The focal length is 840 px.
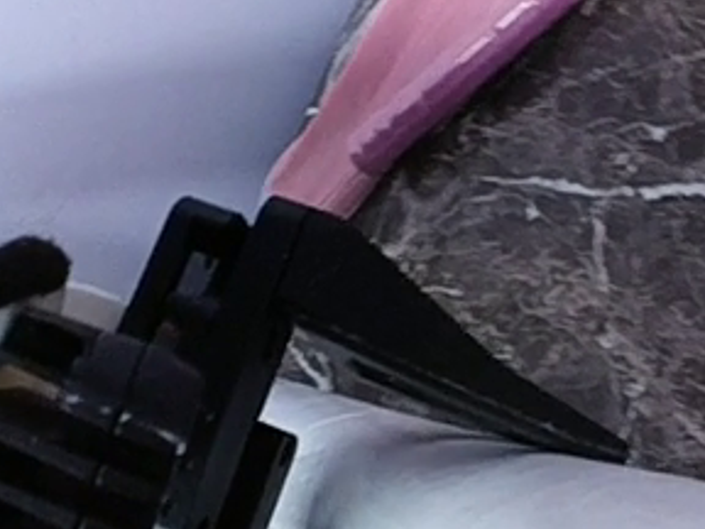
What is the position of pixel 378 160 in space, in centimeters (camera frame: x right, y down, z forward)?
(1.4, -5.7, 46.2)

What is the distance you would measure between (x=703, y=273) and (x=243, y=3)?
0.476 metres

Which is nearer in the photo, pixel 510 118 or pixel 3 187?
pixel 510 118

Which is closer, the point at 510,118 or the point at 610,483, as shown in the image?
the point at 610,483

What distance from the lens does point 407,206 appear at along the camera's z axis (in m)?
0.451

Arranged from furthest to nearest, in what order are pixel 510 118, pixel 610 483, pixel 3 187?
pixel 3 187
pixel 510 118
pixel 610 483

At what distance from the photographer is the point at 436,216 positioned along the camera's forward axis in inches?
16.64

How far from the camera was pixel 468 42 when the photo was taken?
0.403m

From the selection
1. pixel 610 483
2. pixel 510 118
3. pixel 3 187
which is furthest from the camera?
pixel 3 187

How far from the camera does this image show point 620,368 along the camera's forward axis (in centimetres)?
28.4

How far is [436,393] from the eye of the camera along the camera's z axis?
15.6cm

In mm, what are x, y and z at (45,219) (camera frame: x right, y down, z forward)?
(-238, -36, 621)

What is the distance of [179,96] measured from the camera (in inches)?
25.15

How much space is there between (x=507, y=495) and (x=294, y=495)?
0.080 m

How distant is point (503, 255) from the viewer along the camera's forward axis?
1.199 feet

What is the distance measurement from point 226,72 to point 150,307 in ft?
1.689

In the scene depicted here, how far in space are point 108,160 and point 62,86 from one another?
0.222 feet

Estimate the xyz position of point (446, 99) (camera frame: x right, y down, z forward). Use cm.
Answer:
(4.7, -8.4, 42.0)

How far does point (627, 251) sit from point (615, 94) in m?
0.074

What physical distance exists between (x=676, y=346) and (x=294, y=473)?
0.461ft

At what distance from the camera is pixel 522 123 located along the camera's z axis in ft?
1.258

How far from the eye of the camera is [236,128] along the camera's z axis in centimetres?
66.2
